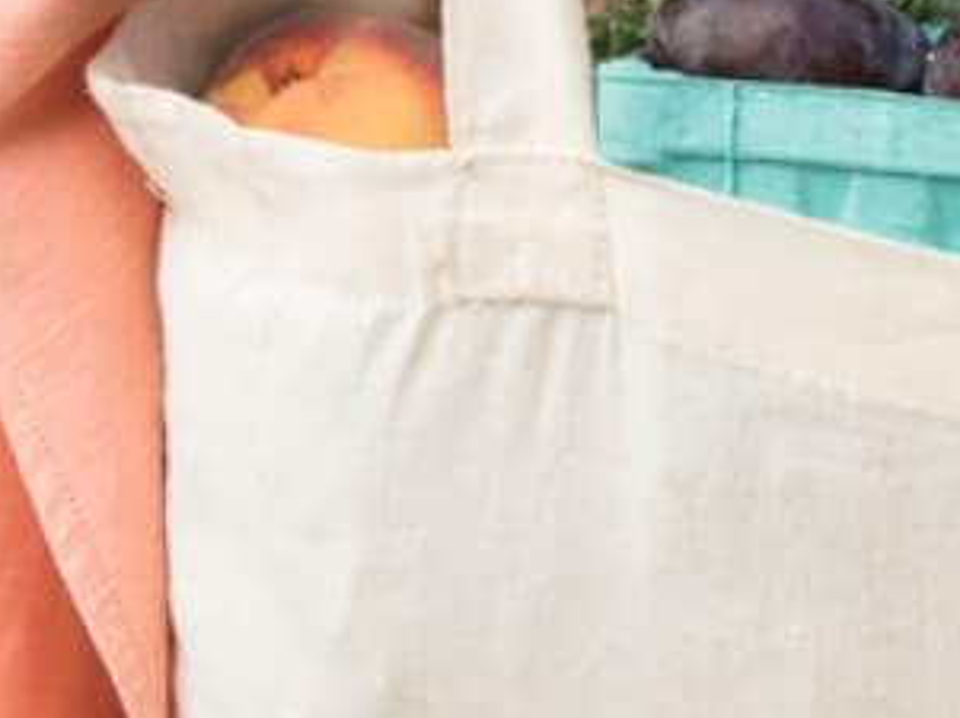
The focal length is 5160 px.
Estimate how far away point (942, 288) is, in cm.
116.5
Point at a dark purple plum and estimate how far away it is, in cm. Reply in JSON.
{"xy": [786, 30], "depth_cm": 117.7}
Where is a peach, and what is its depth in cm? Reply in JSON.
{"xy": [336, 81], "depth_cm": 124.8}
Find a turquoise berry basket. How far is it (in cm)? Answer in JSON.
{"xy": [923, 164], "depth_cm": 116.4}
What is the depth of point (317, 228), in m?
1.202
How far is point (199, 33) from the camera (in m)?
1.273
